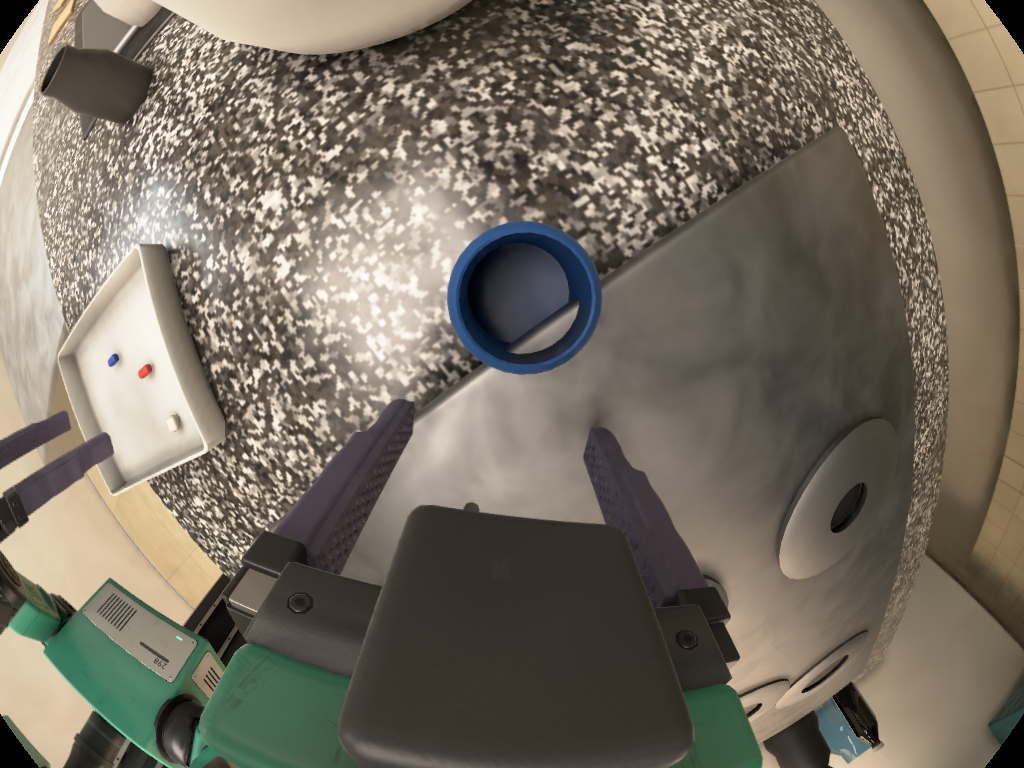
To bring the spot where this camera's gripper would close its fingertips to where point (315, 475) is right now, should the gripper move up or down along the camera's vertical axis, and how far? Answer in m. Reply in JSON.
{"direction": "down", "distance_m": 0.042}

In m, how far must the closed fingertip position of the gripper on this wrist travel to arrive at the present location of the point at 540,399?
0.03

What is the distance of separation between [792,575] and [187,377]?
0.50 m

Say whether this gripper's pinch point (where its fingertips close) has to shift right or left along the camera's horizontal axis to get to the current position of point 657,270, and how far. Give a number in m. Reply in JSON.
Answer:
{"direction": "right", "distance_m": 0.076}

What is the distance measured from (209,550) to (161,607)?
2653 mm

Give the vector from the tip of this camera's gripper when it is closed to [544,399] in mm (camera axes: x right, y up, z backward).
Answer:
(21, 14, -13)

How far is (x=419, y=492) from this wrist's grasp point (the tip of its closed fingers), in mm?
65

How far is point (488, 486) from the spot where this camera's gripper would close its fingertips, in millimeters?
43

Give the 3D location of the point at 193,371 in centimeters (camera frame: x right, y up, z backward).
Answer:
(-22.2, 0.9, -18.9)

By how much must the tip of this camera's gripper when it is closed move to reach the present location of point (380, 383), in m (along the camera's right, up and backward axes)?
(-0.073, 0.022, -0.041)

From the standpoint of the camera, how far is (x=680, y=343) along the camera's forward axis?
17.4cm

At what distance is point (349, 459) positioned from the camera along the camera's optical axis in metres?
0.11

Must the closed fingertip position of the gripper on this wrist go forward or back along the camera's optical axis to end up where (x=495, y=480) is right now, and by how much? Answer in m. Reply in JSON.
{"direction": "forward", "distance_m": 0.025}

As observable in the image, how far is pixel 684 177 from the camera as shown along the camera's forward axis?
0.18m

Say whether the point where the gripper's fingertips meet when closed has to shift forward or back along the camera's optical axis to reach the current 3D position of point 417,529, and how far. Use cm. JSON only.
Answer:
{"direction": "back", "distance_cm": 12.5}

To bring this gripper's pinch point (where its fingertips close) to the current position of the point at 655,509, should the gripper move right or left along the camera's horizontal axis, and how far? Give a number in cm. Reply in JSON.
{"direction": "right", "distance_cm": 5.1}

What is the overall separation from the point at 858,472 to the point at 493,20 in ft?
1.35

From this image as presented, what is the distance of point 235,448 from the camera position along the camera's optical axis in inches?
8.60

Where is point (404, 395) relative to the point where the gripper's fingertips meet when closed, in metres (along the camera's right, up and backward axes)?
(-0.058, 0.015, -0.043)

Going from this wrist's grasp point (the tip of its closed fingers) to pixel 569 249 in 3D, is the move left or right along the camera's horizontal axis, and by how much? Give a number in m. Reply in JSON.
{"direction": "right", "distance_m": 0.028}
